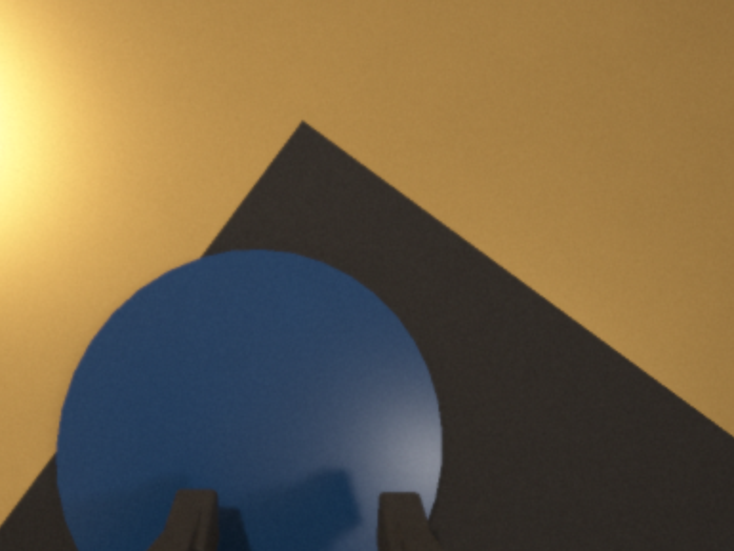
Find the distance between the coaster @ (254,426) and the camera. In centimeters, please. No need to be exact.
15 centimeters.
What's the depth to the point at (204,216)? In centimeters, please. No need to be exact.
16 centimeters.
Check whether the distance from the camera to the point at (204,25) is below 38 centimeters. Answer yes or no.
Yes.
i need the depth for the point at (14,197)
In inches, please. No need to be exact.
6 inches.
